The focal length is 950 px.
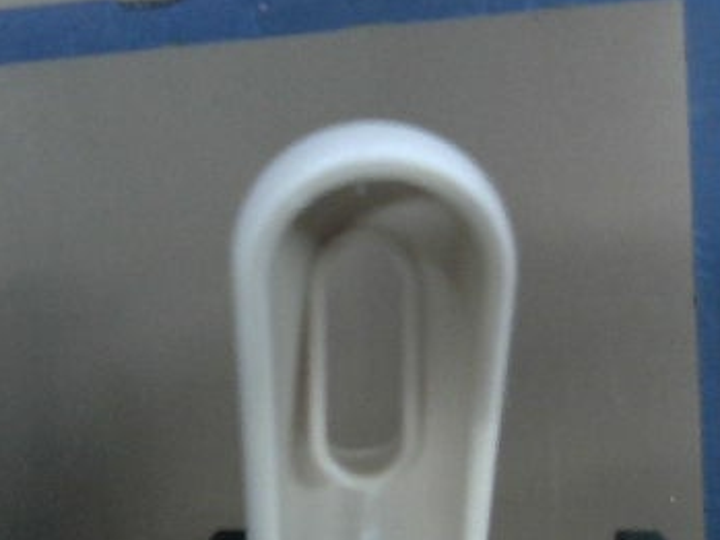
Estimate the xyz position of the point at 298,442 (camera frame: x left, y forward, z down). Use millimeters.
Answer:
(10, 145, 26)

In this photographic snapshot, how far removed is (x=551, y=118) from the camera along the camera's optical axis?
198 mm

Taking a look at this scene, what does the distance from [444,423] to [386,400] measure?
0.048 metres

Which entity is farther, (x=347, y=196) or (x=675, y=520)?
(x=675, y=520)

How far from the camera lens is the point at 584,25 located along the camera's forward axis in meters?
0.196

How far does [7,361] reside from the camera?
0.634 ft

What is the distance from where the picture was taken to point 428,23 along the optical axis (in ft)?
0.636

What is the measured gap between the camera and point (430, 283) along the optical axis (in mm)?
149

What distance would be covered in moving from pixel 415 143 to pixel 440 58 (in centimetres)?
6.6

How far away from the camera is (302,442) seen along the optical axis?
0.146 metres

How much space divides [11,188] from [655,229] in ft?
0.430

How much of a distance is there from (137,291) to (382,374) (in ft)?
0.174

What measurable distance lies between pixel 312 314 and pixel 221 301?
56 millimetres

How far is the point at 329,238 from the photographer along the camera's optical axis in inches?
5.46

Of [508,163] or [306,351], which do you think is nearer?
[306,351]

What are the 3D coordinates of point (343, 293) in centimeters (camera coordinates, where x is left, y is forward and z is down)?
(0.3, 19.6, 0.5)

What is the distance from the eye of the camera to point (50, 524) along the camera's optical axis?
7.75 inches

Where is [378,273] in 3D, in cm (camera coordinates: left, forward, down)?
(-0.4, 19.6, 0.1)

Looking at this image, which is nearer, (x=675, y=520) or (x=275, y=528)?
(x=275, y=528)

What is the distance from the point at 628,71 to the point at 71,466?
14.0cm

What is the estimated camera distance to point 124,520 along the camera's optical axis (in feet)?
0.650
